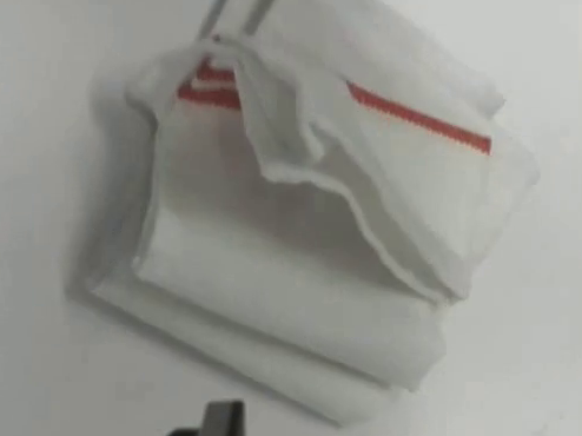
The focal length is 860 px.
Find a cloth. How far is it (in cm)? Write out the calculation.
Pixel: (290, 253)
Edge pixels: (199, 353), (386, 5)
Apparent span = sqrt((386 - 199)^2 + (353 - 5)^2) = 395 px
True span ≈ 17.3 cm
Distance = focal length * true span / apparent span = 860 * 17.3 / 395 = 37.7 cm
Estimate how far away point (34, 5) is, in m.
0.33
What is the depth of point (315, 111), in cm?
27.6
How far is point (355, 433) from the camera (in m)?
0.41
